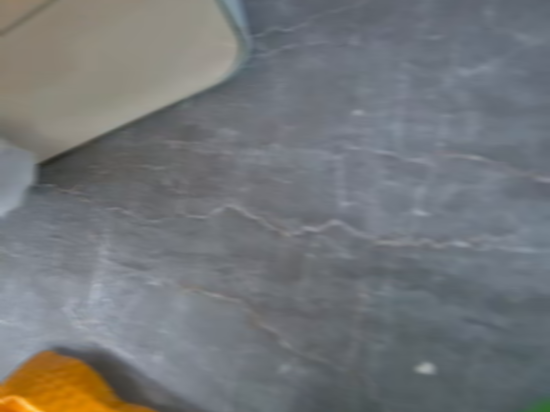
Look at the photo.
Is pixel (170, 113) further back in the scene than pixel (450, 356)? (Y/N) Y.
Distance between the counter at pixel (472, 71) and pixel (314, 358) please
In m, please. 0.072 meters.
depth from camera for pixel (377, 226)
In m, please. 0.126 meters.
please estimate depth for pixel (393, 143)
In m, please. 0.131 meters.
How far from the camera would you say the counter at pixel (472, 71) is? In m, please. 0.132 meters.
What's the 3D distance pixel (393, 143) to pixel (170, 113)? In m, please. 0.064 meters.
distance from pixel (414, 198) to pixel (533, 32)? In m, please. 0.042 meters.
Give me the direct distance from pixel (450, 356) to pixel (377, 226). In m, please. 0.029 meters.
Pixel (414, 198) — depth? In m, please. 0.126 meters.
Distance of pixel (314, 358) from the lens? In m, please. 0.121 meters.
